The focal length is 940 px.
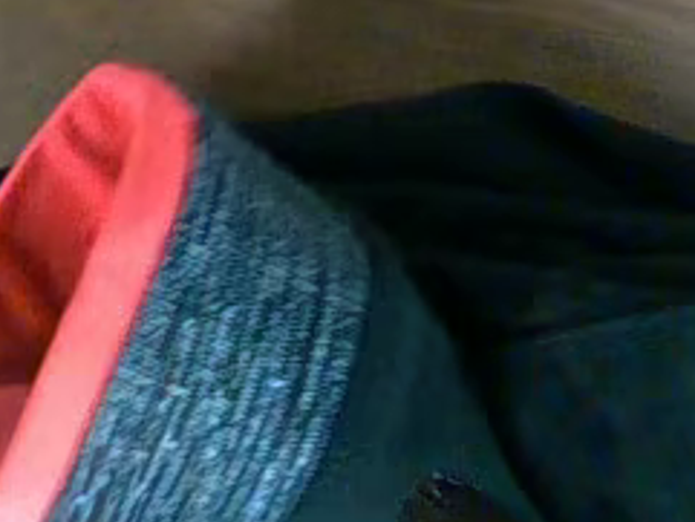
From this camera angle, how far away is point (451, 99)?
22.7 centimetres

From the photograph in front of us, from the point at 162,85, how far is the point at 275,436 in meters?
0.06

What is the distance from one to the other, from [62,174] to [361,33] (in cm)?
8.5

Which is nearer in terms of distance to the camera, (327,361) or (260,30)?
(327,361)

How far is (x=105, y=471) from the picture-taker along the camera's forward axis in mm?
145

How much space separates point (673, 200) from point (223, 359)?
124mm

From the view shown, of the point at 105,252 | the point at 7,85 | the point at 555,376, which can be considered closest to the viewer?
the point at 105,252

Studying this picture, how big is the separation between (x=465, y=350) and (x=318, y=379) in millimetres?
38

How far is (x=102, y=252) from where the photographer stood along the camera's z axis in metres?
0.14

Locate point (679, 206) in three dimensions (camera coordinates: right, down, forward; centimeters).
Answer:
(6.9, -1.3, 22.4)

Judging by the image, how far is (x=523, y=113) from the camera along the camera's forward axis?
0.743ft

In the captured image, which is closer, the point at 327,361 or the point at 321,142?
the point at 327,361

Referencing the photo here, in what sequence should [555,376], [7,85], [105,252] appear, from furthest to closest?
[7,85] > [555,376] > [105,252]

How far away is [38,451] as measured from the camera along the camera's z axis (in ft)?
0.49

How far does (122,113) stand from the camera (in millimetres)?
161

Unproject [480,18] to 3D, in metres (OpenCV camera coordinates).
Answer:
(0.030, -0.058, 0.232)

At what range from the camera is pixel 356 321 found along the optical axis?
149 mm

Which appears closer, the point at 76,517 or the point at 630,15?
the point at 76,517

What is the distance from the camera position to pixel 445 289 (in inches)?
7.16

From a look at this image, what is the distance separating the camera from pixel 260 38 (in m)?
0.23

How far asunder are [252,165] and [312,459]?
0.05 metres

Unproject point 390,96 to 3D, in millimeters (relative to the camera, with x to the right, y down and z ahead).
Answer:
(9, -40, 232)
